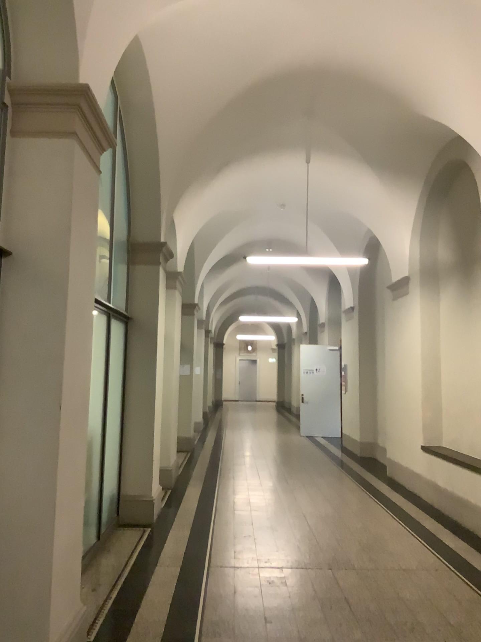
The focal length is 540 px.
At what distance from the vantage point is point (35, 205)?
2.73 meters

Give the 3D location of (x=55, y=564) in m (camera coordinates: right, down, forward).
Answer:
(-0.88, 1.20, 2.56)

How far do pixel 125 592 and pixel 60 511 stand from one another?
5.18 ft

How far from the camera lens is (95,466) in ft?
15.2

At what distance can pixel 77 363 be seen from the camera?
2.75m

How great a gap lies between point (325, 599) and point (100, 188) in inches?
125

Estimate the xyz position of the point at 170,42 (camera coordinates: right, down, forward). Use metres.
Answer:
(-0.60, -2.33, 4.61)

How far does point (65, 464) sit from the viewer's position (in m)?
2.64

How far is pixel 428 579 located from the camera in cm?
417

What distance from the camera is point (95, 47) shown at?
2898 mm

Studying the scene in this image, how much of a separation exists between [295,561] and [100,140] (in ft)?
11.7

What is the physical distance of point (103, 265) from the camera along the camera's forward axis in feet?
15.4

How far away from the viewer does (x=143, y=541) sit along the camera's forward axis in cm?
479

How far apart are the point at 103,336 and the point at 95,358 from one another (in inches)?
8.6

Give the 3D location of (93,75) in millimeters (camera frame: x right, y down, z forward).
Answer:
(-794, -1291, 2900)

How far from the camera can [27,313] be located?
8.81 feet

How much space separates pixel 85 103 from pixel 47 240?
784 millimetres
